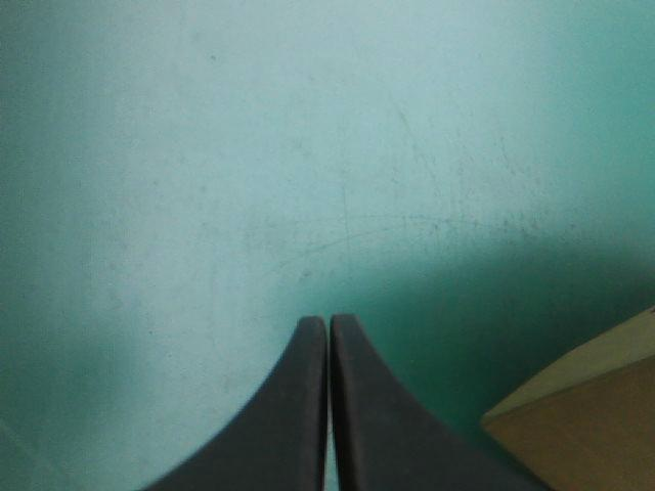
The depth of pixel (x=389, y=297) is thirty-four centimetres.
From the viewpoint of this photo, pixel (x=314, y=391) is eight centimetres away.
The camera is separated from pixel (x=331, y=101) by thirty-five centimetres.
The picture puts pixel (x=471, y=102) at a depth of forty-one centimetres.
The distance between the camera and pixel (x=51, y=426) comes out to twenty-three centimetres.
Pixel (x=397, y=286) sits thirty-four centimetres from the camera.
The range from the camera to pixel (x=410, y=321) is thirty-four centimetres.
